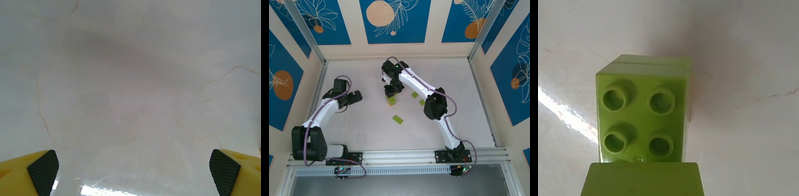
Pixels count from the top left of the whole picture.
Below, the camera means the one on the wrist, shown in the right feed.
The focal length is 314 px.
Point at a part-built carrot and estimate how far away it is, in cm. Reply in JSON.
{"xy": [644, 117], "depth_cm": 10.6}
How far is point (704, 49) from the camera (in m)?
0.172
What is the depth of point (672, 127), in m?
0.105
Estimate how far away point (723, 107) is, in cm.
18.1
